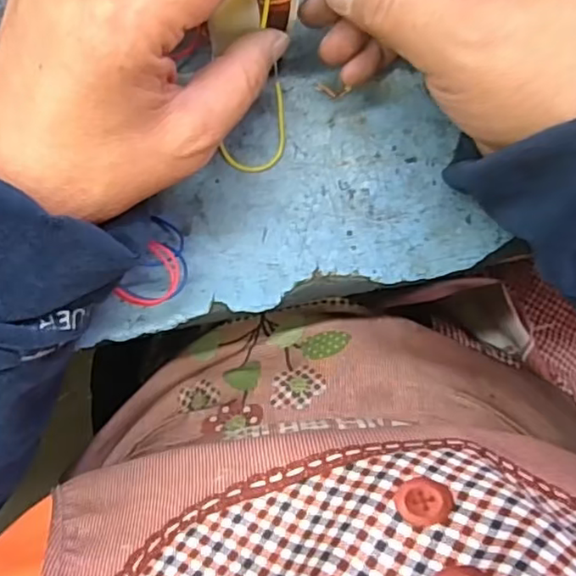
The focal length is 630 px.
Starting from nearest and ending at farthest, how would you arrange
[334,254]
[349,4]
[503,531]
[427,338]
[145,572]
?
[503,531]
[145,572]
[349,4]
[334,254]
[427,338]

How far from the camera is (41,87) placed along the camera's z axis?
201 mm

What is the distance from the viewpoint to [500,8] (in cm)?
21.7

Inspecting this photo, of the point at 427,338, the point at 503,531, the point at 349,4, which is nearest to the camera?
the point at 503,531

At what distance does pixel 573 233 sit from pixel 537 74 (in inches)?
2.27

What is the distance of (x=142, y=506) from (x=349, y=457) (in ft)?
0.27

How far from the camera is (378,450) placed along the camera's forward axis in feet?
0.73

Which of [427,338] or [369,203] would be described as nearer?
[369,203]

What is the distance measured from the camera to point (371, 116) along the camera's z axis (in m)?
0.31

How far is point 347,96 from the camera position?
1.022 ft

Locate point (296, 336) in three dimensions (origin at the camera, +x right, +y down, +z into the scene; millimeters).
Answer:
(3, 27, 365)

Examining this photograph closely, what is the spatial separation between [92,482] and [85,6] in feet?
0.62

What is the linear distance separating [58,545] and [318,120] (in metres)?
0.22

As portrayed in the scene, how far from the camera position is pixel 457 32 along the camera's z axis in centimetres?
22.0

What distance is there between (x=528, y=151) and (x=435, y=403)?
0.482 ft

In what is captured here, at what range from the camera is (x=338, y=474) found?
21.8 centimetres

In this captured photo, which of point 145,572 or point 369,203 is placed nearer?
point 145,572

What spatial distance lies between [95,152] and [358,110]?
0.15 m

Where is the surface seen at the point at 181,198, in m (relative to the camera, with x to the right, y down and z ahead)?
(-0.055, -0.046, 0.311)

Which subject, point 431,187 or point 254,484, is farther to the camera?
point 431,187

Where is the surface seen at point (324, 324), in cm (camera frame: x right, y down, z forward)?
(1.9, 2.0, 36.7)

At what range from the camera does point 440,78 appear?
23.2 cm

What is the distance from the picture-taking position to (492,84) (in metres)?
0.23
